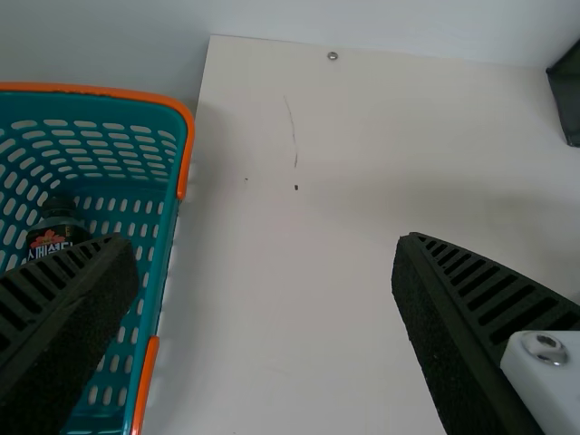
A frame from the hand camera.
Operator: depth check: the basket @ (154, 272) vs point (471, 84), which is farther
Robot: point (471, 84)
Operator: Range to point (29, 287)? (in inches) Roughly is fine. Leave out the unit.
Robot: 3
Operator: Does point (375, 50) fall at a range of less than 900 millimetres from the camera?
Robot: Yes.
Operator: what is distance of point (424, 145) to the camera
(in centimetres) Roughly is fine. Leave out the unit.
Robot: 44
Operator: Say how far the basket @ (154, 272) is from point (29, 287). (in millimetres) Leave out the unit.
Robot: 249
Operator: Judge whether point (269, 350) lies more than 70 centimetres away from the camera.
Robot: No.
